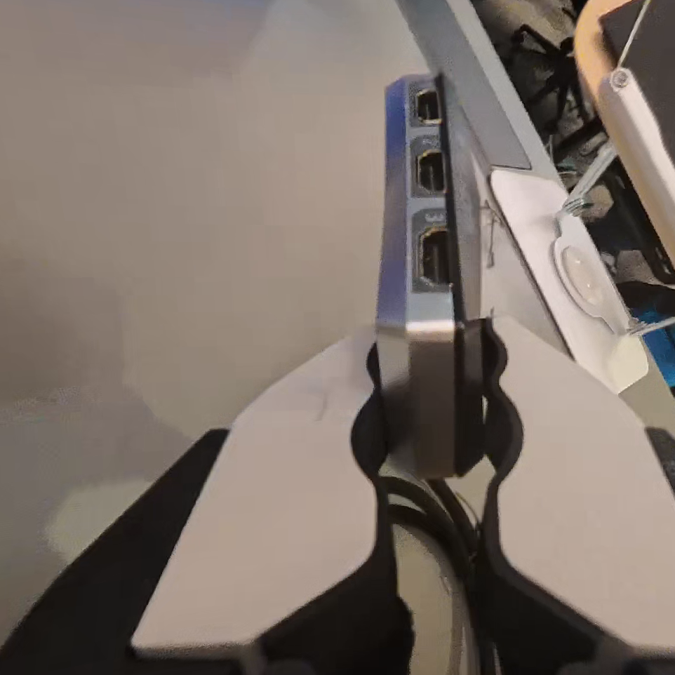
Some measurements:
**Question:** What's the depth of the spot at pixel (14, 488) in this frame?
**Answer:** 18.6 cm, roughly.

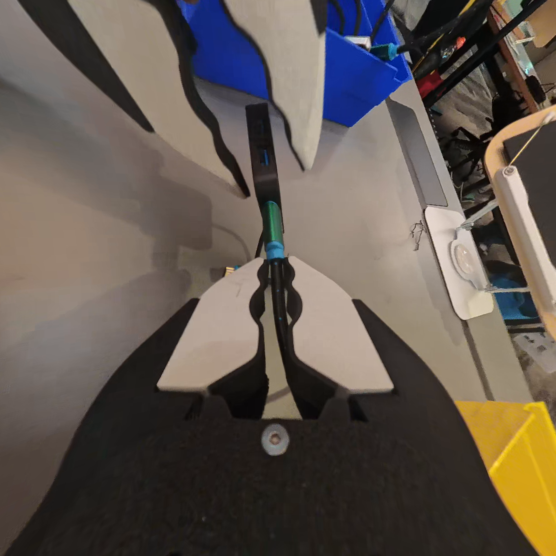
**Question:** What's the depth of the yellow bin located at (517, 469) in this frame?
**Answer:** 28.6 cm, roughly.

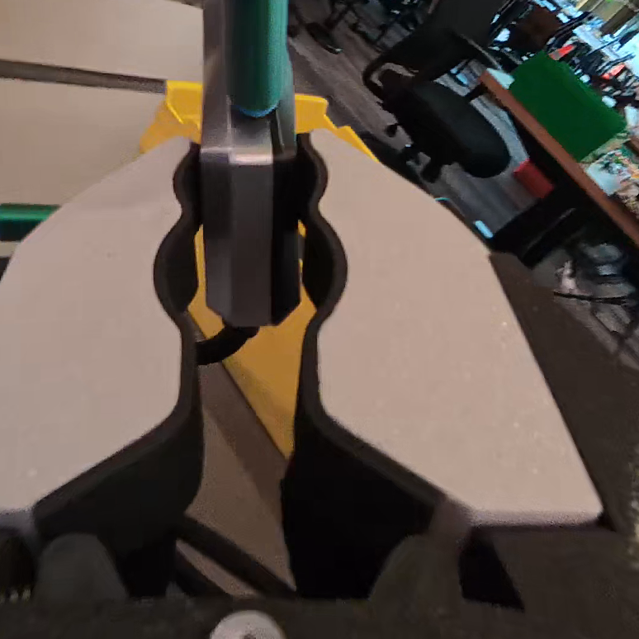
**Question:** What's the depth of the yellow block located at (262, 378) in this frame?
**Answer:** 42.8 cm, roughly.

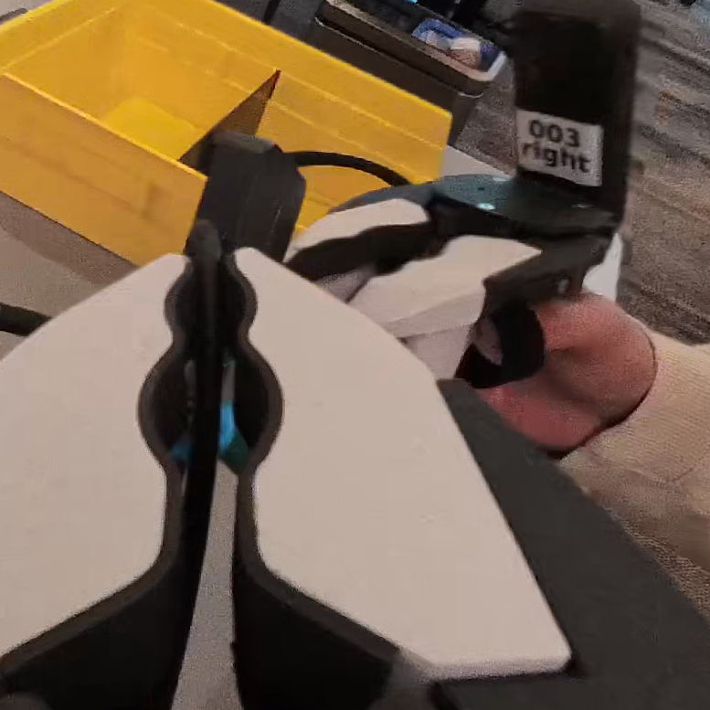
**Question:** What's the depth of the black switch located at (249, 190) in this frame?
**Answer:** 18.1 cm, roughly.

